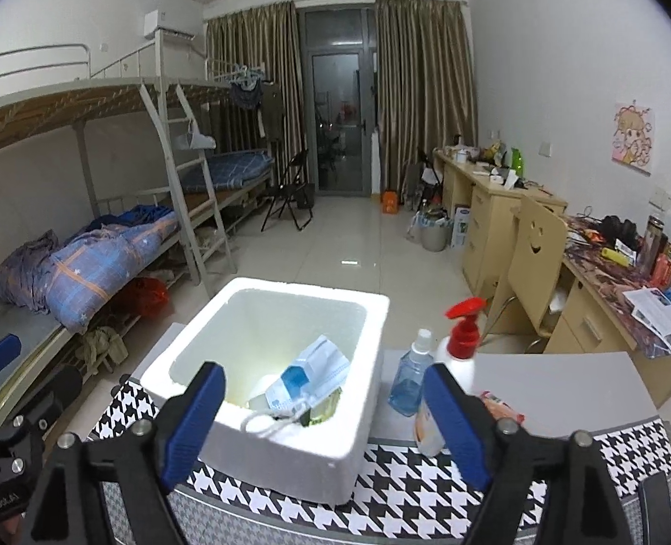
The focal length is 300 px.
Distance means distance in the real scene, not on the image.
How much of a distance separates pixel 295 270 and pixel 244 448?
79.89 inches

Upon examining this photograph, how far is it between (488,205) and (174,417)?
1.794m

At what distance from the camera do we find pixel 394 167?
11.136ft

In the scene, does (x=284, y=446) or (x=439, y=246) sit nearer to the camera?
(x=284, y=446)

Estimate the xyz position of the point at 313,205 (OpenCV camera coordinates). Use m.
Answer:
(-0.259, -0.802, 3.487)

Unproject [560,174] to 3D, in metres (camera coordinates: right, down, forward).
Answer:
(1.461, -0.655, 1.437)

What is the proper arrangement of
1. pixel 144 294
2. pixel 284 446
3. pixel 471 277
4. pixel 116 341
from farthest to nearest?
pixel 471 277 > pixel 144 294 > pixel 116 341 > pixel 284 446

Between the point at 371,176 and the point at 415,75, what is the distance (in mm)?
1452

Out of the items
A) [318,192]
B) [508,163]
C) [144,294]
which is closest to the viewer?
[144,294]

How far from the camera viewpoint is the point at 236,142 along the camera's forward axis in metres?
3.467

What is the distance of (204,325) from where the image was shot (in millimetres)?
257

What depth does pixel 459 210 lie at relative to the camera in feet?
7.494

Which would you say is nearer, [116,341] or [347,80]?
[116,341]

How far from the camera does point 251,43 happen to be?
9.154 feet

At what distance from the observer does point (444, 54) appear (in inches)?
103.59

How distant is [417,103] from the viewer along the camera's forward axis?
300.0 cm

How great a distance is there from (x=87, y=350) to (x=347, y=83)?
3738mm

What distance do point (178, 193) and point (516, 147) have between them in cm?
259.8

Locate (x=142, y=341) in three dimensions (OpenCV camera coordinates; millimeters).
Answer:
(-1159, 408, 1480)

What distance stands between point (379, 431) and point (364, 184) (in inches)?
145.90

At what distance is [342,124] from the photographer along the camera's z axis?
11.286ft

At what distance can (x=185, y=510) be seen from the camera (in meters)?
0.213

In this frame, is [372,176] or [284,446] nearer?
[284,446]
